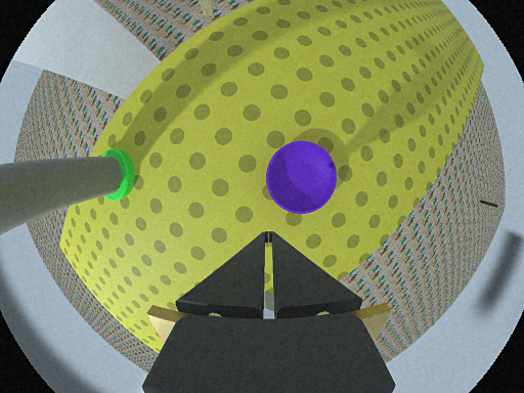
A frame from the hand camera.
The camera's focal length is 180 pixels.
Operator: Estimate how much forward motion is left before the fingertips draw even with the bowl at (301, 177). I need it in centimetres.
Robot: roughly 9.0 cm
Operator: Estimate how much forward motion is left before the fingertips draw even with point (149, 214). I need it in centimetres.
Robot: roughly 8.5 cm
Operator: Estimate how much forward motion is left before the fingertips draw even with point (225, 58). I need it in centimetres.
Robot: roughly 8.8 cm
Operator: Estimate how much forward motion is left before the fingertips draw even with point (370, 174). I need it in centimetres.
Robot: roughly 9.8 cm
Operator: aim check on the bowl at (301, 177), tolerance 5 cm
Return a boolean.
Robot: false
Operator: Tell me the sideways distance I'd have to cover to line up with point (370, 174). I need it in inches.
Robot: 6.5 in right
